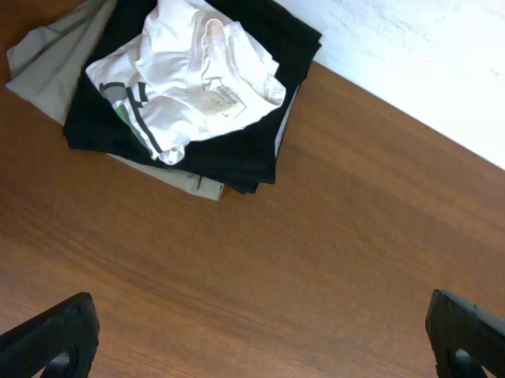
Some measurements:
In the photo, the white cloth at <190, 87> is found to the left of the gripper.
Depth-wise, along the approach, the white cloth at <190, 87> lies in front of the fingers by 354 millimetres.
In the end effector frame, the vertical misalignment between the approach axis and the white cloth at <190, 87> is 2 millimetres up.
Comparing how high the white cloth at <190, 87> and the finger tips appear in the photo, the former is higher.
